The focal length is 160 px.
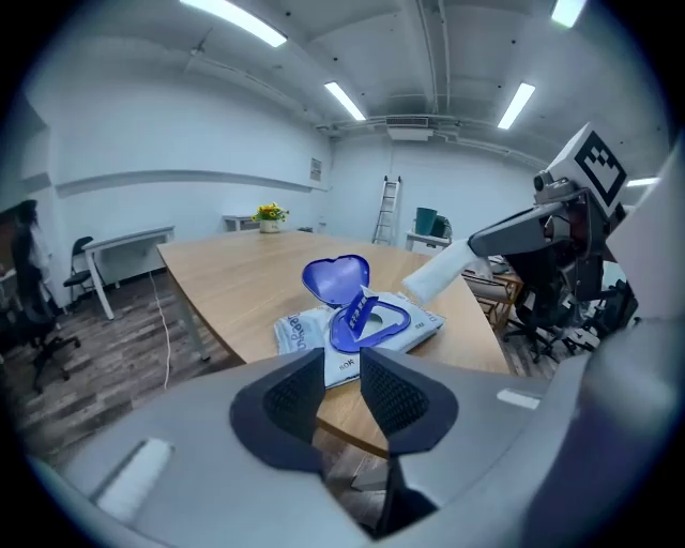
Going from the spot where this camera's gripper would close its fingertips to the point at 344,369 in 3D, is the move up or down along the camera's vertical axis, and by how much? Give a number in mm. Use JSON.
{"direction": "down", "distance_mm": 40}

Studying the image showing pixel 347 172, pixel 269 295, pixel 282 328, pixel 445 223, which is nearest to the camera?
pixel 282 328

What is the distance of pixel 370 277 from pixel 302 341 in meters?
0.267

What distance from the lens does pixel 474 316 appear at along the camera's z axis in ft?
0.822

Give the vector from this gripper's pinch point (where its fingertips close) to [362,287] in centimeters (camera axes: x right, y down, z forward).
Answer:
(1.6, -3.2, 8.0)

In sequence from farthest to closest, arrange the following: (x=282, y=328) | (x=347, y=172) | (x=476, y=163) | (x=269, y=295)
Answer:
(x=347, y=172) → (x=476, y=163) → (x=269, y=295) → (x=282, y=328)

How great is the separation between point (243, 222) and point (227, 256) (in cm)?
247.0

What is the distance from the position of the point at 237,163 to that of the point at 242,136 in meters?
0.501

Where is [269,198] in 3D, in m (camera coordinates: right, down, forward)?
(-1.516, -1.477, 3.050)

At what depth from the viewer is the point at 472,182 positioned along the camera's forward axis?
2.847 metres

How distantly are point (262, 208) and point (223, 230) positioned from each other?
7.448ft

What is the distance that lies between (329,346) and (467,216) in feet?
14.256

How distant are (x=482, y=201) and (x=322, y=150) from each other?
13.816ft

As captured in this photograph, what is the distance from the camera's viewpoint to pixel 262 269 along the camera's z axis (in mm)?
381

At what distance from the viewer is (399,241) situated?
3929 millimetres

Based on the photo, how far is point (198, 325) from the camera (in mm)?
1021

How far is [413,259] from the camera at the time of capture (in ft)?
2.009

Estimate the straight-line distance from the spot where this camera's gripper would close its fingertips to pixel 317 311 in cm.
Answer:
9.3

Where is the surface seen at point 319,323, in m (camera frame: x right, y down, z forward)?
(-0.025, 0.063, 0.178)

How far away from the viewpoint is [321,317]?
0.187 metres

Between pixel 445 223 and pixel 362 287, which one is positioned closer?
pixel 362 287

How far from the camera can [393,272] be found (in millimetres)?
448

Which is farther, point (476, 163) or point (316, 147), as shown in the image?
point (316, 147)

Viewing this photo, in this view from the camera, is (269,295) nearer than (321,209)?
Yes

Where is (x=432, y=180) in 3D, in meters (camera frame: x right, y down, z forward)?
(2.160, -2.109, 3.246)

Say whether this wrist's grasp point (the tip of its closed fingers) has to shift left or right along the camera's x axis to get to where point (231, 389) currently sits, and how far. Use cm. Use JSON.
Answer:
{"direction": "left", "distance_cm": 4.9}

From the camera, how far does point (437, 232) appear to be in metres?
1.654
